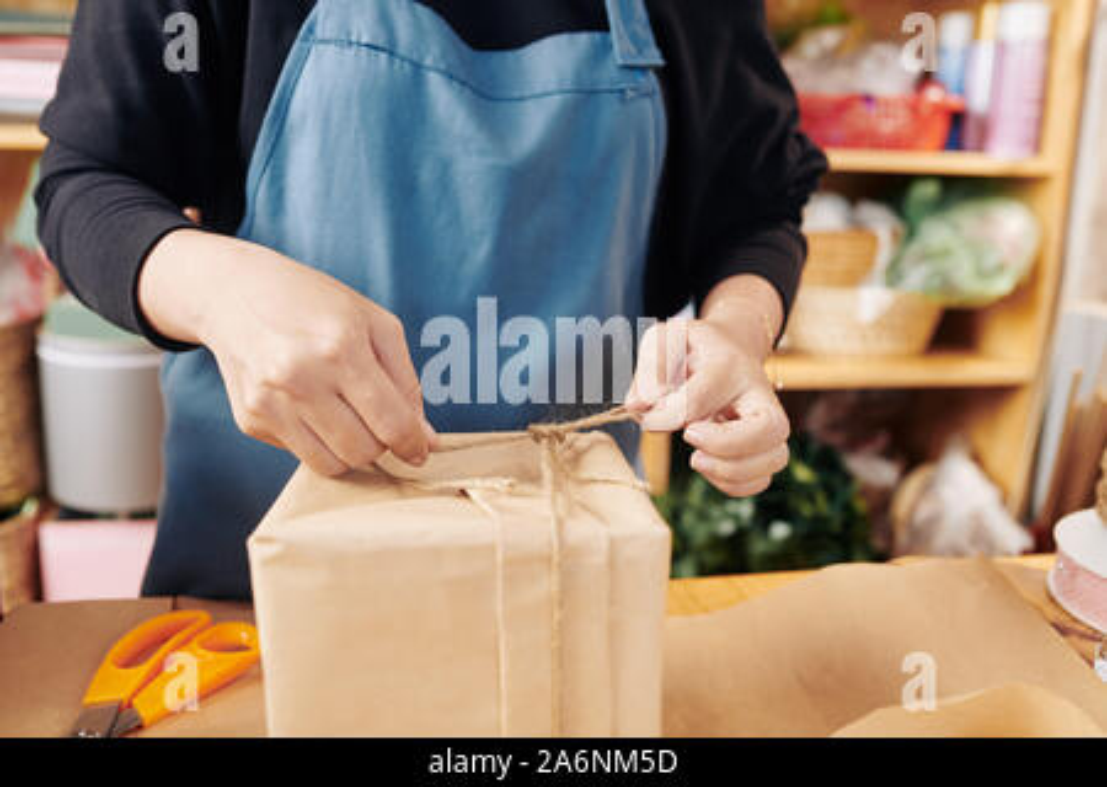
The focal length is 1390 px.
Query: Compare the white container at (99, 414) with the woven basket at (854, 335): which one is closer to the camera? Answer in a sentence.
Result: The white container is in front.
